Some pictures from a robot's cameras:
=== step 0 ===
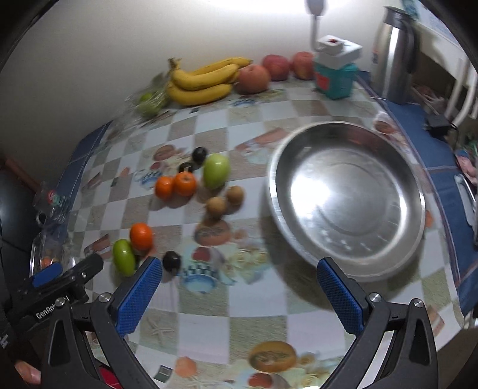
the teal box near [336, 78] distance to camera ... 257 mm
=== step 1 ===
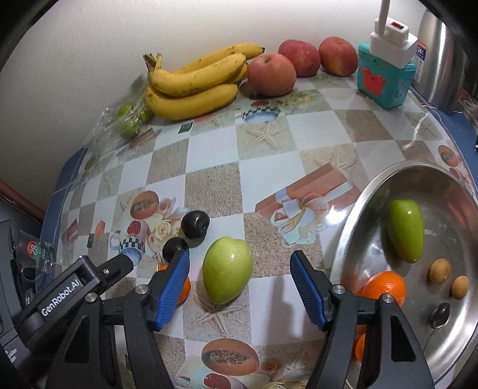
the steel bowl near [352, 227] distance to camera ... 110 mm
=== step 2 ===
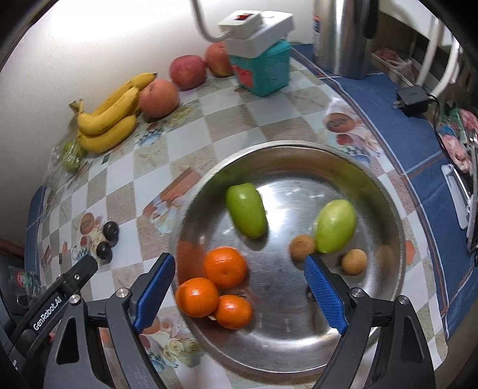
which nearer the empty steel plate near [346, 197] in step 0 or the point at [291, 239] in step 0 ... the point at [291, 239] in step 0
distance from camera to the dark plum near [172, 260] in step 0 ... 208 mm
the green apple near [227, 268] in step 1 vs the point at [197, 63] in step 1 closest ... the green apple near [227, 268] in step 1
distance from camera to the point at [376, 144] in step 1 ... 158 mm
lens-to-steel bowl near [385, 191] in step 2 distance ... 139 mm
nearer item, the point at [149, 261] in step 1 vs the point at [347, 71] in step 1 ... the point at [149, 261] in step 1
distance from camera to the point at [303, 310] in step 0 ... 169 mm
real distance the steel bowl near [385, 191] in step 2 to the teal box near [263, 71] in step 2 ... 216 mm
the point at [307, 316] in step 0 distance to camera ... 165 mm
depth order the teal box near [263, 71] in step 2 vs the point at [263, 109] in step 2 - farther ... the point at [263, 109] in step 2
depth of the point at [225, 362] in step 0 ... 154 mm
